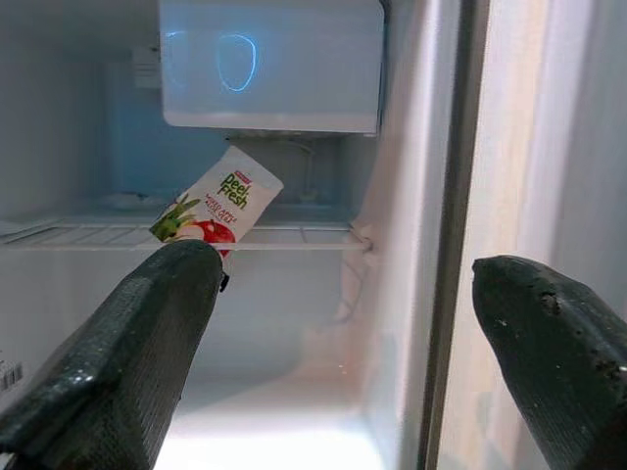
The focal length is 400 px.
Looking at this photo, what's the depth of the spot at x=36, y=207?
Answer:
Roughly 40.0 centimetres
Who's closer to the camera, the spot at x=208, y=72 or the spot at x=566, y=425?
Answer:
The spot at x=566, y=425
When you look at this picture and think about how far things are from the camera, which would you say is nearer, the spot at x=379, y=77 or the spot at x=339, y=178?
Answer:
The spot at x=379, y=77
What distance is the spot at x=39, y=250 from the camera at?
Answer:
Roughly 35.9 centimetres
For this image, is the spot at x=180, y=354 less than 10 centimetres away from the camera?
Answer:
Yes
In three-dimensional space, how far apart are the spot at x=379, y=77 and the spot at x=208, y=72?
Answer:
Roughly 14.0 centimetres
